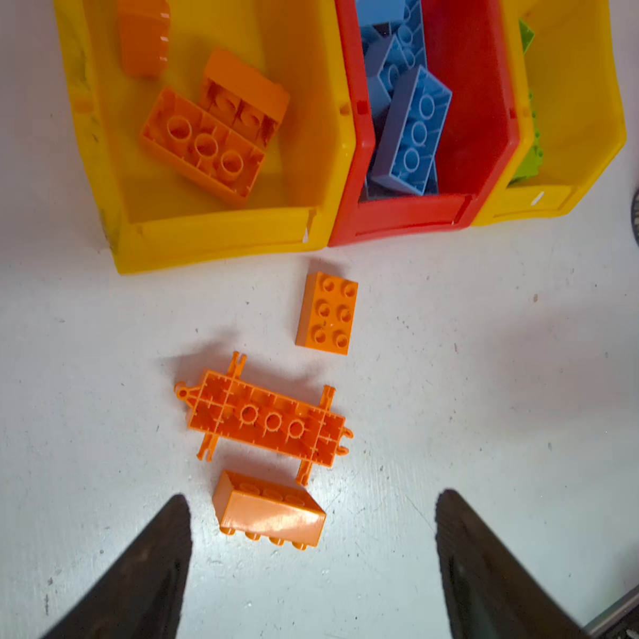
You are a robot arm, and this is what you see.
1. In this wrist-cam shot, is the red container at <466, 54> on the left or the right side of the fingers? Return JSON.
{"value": "right"}
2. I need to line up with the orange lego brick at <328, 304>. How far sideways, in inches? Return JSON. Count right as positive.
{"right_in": 0.6}
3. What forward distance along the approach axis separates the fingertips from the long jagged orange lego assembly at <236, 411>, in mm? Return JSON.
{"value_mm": 106}
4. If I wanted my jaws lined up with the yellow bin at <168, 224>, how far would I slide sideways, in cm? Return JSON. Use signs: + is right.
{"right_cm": -6.7}
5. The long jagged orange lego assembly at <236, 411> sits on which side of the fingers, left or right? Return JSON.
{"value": "left"}
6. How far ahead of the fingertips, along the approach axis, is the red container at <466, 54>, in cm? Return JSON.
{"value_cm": 22.3}
